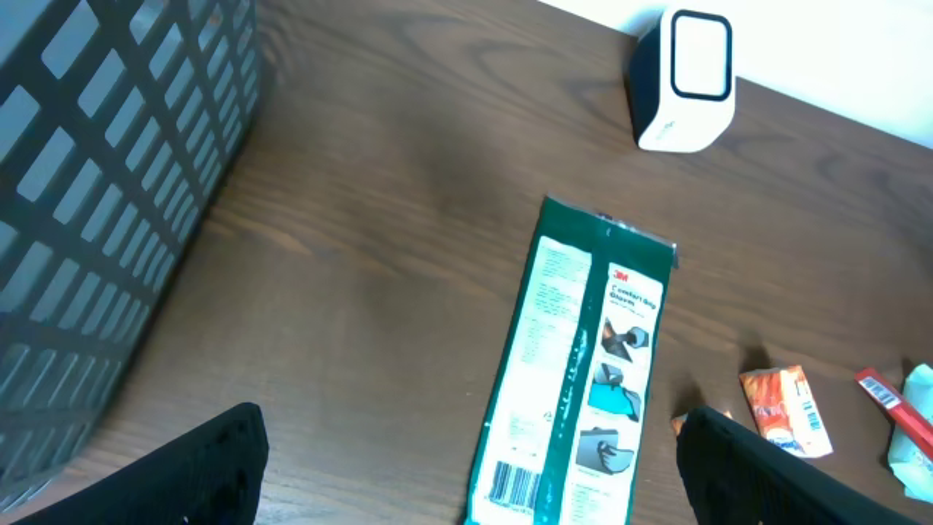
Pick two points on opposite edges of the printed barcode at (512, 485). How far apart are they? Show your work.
Real span ≈ 3.5 cm
Endpoints: (494, 481), (536, 492)
Apparent span = √((536 - 494)² + (492 - 481)²) = 43 px
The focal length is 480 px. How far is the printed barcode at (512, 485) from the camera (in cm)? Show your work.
Distance = focal length · real span / apparent span = 480 · 3.5 / 43 = 39.1 cm
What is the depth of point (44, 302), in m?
0.20
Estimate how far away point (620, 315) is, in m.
0.43
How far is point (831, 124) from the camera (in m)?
0.60
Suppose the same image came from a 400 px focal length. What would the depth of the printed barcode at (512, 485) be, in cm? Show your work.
Distance = focal length · real span / apparent span = 400 · 3.5 / 43 = 32.6 cm
